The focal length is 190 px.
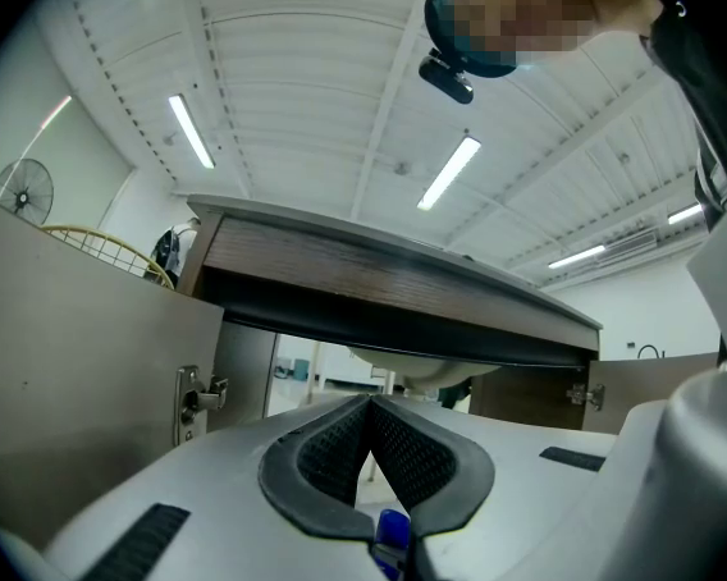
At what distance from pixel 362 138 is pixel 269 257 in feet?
8.325

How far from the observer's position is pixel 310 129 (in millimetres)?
1925

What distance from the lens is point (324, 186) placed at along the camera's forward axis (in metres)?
2.824

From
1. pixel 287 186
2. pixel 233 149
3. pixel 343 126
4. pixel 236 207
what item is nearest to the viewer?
pixel 236 207

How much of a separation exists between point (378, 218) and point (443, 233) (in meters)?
1.203

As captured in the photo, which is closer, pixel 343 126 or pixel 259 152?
pixel 343 126

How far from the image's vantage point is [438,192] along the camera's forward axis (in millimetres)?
2325

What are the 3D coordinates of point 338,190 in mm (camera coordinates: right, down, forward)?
(-390, -1588, 2856)

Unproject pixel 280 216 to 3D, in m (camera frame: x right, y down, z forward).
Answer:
(-0.064, -0.058, 0.140)

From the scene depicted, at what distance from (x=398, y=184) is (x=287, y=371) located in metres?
3.079

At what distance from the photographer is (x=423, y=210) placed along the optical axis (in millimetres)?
2881

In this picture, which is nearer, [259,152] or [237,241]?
[237,241]

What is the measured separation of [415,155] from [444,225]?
1.400 m

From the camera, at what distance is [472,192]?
2280mm

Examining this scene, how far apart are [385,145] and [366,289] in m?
2.522

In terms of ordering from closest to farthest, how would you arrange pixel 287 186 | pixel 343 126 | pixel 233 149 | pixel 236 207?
1. pixel 236 207
2. pixel 343 126
3. pixel 233 149
4. pixel 287 186

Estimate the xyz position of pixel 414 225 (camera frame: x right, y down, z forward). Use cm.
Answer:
(89.1, -115.1, 328.4)

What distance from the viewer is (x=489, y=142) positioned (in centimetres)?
157.1

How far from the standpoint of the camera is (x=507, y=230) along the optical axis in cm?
268.4

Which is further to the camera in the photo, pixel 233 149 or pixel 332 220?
pixel 233 149

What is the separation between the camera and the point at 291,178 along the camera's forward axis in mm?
2757

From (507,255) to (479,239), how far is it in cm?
78.5

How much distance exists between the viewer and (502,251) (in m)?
3.194
